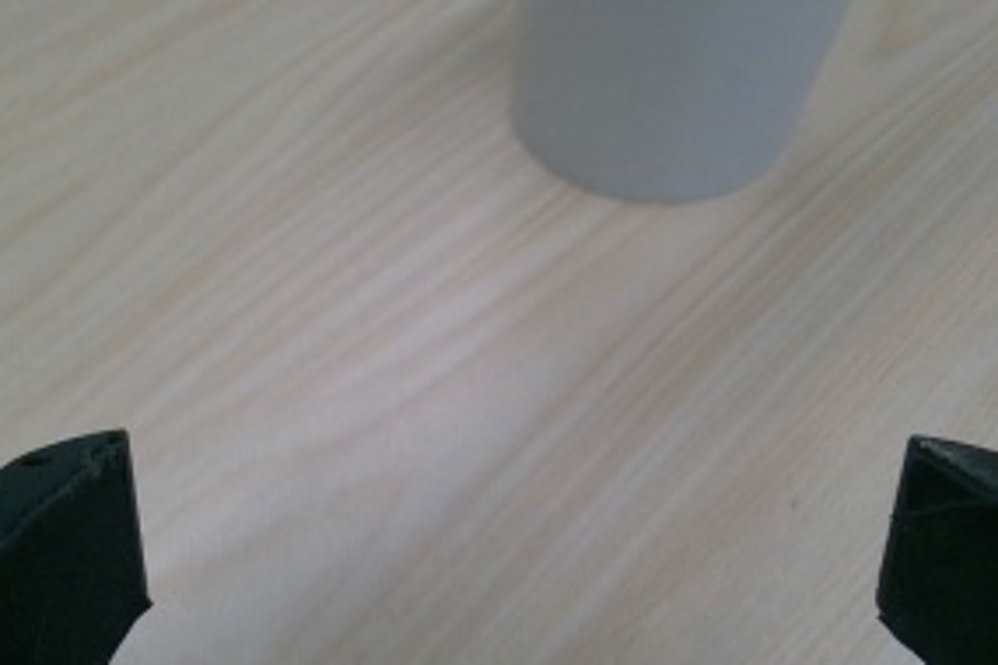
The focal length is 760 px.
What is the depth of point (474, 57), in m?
0.241
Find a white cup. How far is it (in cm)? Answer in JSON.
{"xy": [660, 82], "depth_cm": 17.7}
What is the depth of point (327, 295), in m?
0.197
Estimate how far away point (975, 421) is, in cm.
16.9
